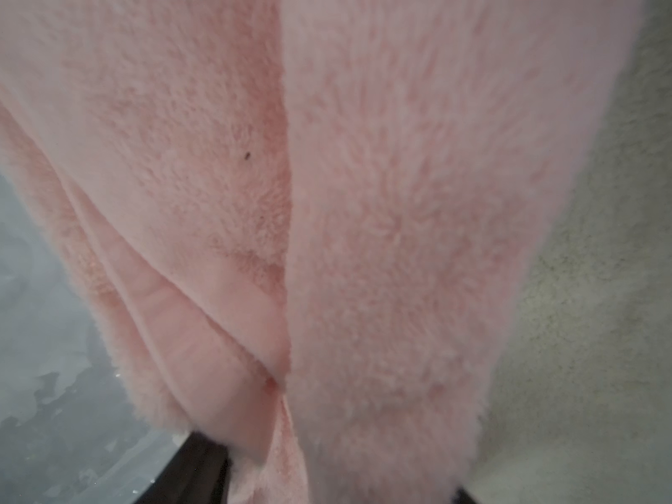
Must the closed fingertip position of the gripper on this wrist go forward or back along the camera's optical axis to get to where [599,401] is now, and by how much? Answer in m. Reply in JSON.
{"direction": "forward", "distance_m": 0.029}

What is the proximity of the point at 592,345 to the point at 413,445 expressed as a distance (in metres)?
0.095

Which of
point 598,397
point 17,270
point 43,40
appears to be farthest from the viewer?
point 598,397

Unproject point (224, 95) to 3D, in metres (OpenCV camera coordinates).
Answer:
(-0.024, -0.031, 0.058)

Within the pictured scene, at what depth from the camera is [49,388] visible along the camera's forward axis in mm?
124

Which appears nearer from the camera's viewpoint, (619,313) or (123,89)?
(123,89)

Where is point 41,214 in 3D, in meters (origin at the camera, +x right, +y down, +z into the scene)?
(-0.100, -0.012, 0.085)

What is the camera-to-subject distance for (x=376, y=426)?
0.220ft

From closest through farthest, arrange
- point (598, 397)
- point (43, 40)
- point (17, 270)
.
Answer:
1. point (43, 40)
2. point (17, 270)
3. point (598, 397)

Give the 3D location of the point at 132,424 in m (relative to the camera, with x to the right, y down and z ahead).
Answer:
(-0.107, 0.084, 0.137)

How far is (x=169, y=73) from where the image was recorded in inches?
2.20

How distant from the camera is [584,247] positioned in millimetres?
109

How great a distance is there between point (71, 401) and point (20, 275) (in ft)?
0.214

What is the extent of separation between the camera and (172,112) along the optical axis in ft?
0.192

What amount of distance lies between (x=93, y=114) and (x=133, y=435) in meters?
0.154

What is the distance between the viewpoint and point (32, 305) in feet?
0.358

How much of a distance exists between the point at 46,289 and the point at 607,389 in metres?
0.232

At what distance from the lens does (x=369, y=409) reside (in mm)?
67

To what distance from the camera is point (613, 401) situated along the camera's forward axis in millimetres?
123

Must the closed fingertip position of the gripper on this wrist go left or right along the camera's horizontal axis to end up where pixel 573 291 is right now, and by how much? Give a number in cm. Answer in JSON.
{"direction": "right", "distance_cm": 9.6}

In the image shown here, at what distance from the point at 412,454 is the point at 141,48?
0.100 meters

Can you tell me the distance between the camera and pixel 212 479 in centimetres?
6.6

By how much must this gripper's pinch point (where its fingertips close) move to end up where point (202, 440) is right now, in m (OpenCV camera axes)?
(-0.025, -0.005, -0.025)

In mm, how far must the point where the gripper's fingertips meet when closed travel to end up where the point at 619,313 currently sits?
116

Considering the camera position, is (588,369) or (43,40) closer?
(43,40)

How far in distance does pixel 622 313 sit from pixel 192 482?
146mm

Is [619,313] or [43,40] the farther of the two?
[619,313]
